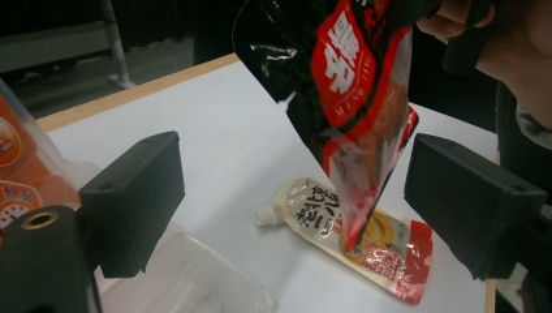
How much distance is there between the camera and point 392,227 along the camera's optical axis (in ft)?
0.951

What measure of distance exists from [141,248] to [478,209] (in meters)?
0.086

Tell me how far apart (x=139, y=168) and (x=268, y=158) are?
0.982 feet

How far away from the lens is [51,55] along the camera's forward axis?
145.7 centimetres

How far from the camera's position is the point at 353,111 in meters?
0.113

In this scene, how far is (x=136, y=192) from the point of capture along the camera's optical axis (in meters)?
0.073

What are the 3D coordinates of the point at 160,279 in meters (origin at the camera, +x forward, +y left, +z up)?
(0.204, 0.084, -0.089)

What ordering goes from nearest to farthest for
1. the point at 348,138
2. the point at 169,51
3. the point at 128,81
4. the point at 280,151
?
the point at 348,138 < the point at 280,151 < the point at 128,81 < the point at 169,51

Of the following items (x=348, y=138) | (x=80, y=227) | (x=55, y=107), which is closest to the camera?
(x=80, y=227)

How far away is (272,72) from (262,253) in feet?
0.668

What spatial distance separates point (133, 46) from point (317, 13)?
256.9 cm

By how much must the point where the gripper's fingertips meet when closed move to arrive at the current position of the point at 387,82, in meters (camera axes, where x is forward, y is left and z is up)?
(0.010, -0.038, 0.034)

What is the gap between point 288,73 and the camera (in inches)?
3.94

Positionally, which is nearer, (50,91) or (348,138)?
(348,138)

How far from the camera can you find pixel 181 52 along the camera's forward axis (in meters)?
2.359

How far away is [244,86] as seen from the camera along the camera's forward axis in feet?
1.736

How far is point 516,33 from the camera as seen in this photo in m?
0.199

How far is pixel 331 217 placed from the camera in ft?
0.934

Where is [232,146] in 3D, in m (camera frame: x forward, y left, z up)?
(0.385, 0.059, 0.014)

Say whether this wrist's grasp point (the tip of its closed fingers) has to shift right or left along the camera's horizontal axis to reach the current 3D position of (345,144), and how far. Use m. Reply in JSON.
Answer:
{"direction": "right", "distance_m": 0.019}

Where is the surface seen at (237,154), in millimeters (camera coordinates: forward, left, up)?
(373, 50, 3)

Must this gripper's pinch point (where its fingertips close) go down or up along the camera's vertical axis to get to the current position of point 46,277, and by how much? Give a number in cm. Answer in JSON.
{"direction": "down", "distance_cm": 1.9}

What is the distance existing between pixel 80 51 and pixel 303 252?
72.00 inches

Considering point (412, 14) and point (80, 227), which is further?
point (412, 14)

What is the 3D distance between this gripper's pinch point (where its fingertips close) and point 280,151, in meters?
0.275
